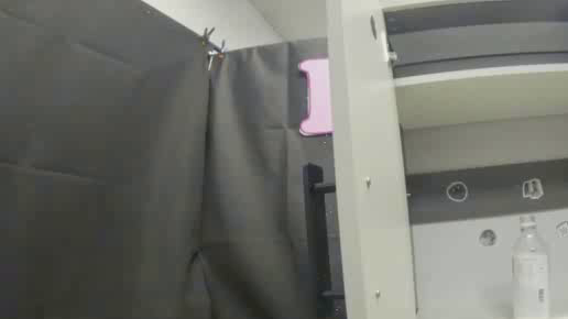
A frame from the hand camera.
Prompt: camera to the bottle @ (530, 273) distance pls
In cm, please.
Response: 42.6

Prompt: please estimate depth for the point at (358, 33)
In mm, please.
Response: 345

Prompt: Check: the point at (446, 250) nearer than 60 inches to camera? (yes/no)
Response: yes

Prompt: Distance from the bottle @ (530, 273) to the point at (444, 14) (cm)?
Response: 54.6

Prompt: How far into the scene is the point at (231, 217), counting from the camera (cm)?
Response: 115.3

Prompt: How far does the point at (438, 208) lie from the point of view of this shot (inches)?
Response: 26.8

